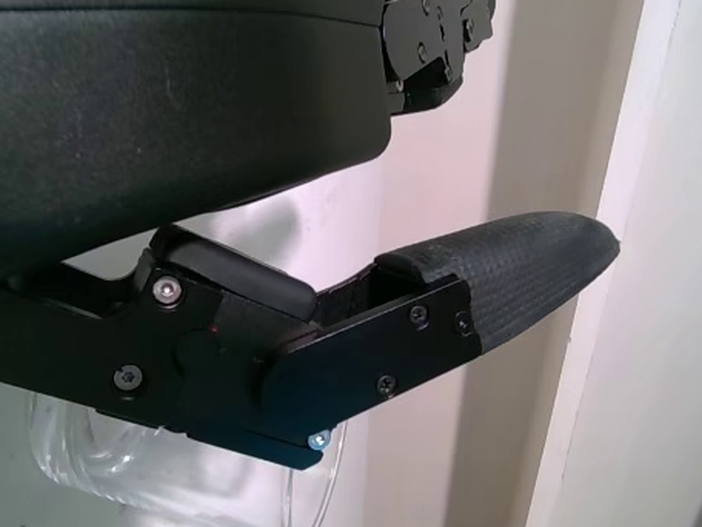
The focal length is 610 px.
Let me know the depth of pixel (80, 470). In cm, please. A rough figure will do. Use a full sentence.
From the lens, pixel (80, 470) is about 17 cm away.
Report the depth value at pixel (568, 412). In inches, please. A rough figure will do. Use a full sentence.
Pixel (568, 412) appears at a camera distance of 21 in.
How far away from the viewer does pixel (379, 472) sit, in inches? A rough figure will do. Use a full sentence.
The estimated depth of pixel (379, 472) from the camera is 29 in.
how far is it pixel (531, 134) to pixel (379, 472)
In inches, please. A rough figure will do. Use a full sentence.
From pixel (531, 134) to pixel (379, 472) it is 17 in.
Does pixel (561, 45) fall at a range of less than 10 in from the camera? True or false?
False.
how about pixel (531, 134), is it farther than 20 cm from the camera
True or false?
True.
